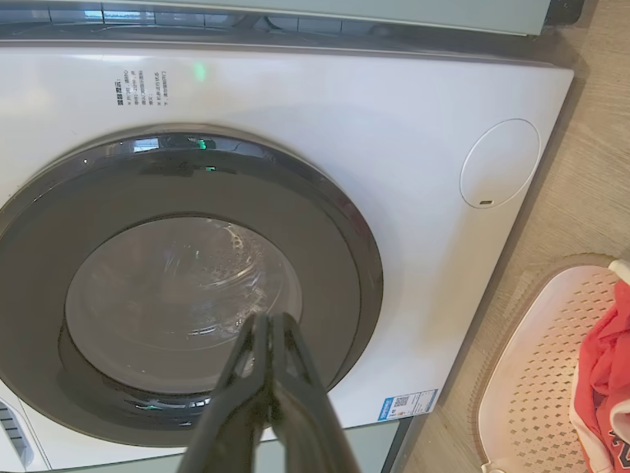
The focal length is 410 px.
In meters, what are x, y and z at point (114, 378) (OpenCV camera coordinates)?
(-0.281, 0.199, 0.532)

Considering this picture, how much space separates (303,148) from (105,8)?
0.229 m

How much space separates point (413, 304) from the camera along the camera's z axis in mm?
611

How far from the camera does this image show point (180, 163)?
0.378 metres

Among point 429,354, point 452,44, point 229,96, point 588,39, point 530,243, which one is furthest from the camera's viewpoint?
point 429,354

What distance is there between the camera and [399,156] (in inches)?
19.18

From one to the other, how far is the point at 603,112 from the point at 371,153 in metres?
0.275

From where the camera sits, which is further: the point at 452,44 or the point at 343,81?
the point at 452,44

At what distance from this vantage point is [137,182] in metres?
0.380

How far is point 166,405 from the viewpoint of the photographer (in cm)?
56.8

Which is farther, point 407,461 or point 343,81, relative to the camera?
point 407,461

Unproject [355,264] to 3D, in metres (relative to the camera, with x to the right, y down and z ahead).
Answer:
(0.047, 0.034, 0.494)

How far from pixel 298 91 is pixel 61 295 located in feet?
1.147

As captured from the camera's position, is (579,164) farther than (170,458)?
No

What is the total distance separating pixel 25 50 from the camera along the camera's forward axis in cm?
33.4

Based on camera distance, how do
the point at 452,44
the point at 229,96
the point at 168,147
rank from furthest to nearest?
the point at 452,44 → the point at 229,96 → the point at 168,147

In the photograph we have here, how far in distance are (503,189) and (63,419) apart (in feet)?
2.151

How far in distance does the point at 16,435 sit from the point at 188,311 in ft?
1.062

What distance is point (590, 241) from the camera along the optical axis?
1.726ft

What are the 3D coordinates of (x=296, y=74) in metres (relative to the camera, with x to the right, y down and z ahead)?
(-0.020, -0.161, 0.412)

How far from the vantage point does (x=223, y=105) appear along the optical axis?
1.322 feet

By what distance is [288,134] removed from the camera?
1.428 feet

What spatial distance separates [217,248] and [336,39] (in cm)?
27.0
